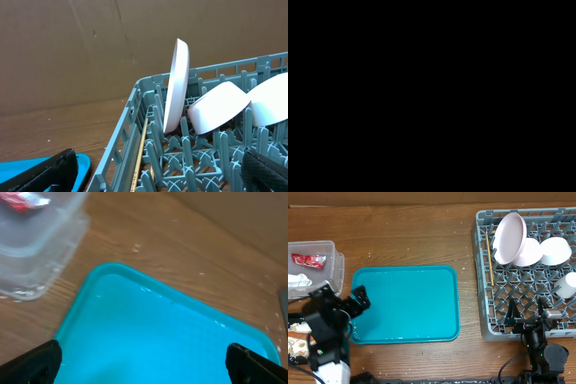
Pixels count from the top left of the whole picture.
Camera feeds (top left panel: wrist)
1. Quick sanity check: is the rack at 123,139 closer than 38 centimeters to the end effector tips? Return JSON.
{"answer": true}
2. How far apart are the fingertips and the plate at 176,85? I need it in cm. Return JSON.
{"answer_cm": 17.4}
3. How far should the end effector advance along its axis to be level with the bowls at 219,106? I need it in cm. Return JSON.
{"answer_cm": 17.8}
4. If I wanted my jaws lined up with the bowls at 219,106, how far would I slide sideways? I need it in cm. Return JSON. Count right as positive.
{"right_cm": 9.8}
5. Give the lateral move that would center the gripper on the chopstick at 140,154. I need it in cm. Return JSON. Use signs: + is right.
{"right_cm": -3.7}
